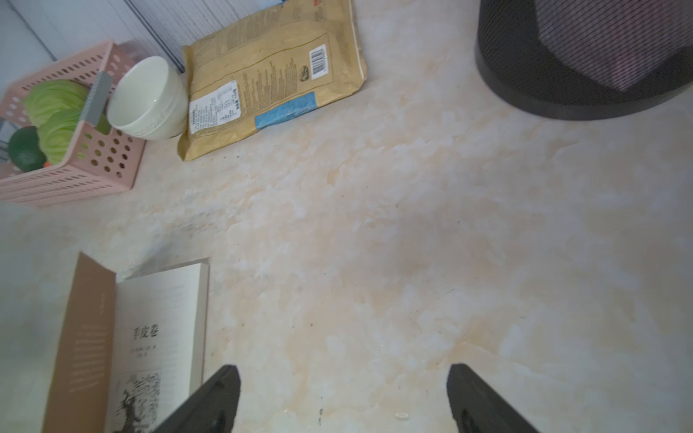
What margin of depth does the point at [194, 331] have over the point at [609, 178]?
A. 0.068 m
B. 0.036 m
A.
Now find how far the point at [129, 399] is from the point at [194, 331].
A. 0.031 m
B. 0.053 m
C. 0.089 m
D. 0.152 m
C.
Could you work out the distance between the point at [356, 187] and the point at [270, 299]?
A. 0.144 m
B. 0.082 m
A.
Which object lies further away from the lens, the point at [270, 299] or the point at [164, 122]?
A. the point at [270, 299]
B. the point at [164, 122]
B.
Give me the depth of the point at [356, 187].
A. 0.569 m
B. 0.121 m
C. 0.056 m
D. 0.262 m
D.
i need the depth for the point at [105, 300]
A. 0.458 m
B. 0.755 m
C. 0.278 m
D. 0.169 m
C.
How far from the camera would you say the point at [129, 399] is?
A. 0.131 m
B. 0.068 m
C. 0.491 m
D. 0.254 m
D.
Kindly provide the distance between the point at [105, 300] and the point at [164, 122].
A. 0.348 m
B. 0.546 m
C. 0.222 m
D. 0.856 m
C.
